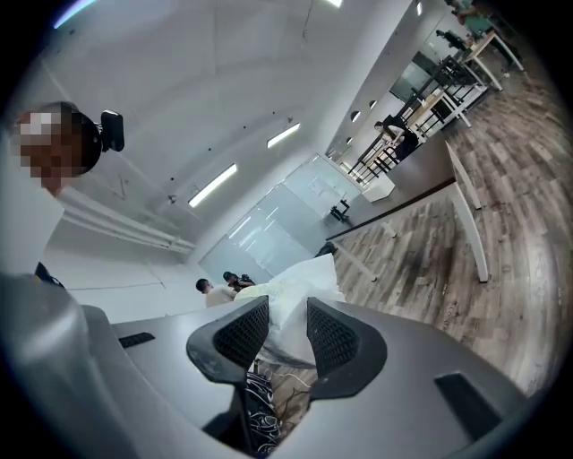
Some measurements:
Q: More than 2 metres between the camera and the spot at (295, 195)?
A: Yep
Q: Which object, the spot at (280, 121) or the spot at (336, 230), has more distance to the camera?
A: The spot at (280, 121)
Q: So how far away from us is the spot at (192, 249) in this picture, in m?
A: 3.03 metres
Q: camera to the spot at (224, 227) distance pls
Measure in m.
A: 3.32 metres
Q: Now determine: the spot at (167, 209) or the spot at (379, 290), which is farther from the camera?
A: The spot at (167, 209)
